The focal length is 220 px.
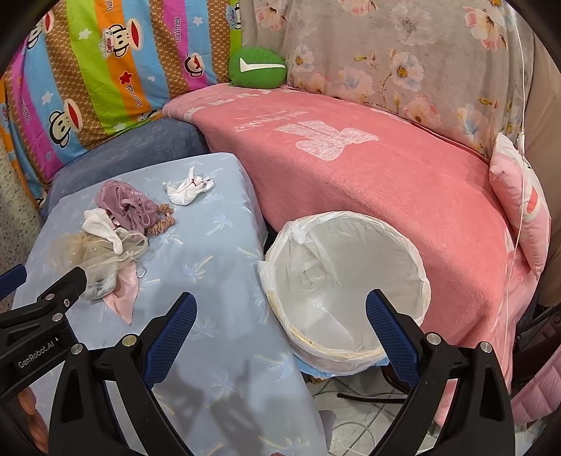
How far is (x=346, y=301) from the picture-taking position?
1.532 feet

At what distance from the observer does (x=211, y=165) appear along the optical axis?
503 mm

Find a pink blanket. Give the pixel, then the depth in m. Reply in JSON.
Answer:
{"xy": [368, 168], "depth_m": 0.435}

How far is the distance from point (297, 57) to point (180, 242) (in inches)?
45.78

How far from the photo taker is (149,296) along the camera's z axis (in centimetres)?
26.2

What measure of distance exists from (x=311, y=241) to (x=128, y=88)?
3.579ft

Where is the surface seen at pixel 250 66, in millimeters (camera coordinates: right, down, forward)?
(-183, -983, 971)

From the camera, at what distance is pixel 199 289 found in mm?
277

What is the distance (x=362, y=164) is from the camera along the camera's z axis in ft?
1.464

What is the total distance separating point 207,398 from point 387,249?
0.359 meters

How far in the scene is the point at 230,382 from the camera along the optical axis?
0.646 feet

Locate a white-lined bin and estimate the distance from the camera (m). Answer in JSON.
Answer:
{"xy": [347, 281], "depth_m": 0.460}

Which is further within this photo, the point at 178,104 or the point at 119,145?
the point at 178,104

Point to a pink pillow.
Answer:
(509,182)

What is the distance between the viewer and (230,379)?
19.9 cm

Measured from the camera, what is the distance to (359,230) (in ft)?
1.244

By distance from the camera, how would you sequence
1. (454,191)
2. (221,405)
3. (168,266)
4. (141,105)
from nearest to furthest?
(221,405), (168,266), (454,191), (141,105)

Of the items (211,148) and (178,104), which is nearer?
(211,148)

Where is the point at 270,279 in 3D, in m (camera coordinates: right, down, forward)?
(-0.014, 0.056, 0.272)

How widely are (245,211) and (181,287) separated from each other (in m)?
0.180
